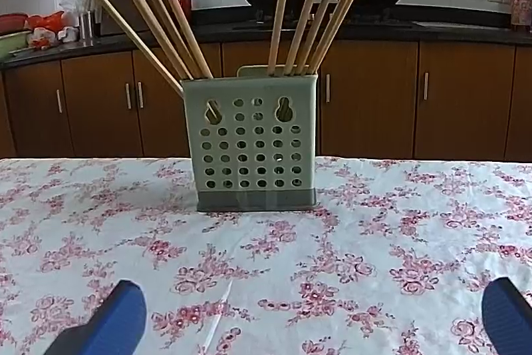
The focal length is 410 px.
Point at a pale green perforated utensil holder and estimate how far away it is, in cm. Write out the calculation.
Position in the image: (251, 126)
Edge pixels: (188, 139), (314, 137)
Size in the image = √((314 − 188)² + (139 − 137)²) = 126 px
True size ≈ 12.6 cm
Distance = focal length × true size / size in the image = 410 × 12.6 / 126 = 41.0 cm
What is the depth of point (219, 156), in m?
0.40
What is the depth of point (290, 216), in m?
0.41
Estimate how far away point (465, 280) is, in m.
0.31
